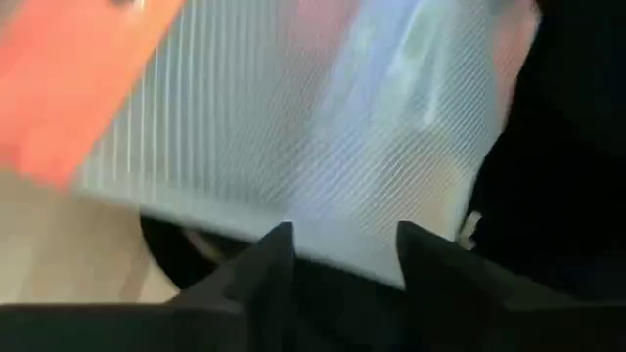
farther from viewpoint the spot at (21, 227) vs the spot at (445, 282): The spot at (21, 227).
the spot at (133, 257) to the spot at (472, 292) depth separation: 8.8 centimeters.
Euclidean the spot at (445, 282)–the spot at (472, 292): 1.1 centimeters.
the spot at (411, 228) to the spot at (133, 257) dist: 13.2 centimeters.
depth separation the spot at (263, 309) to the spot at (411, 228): 3.0 centimeters.
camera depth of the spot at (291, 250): 9.9 centimeters.
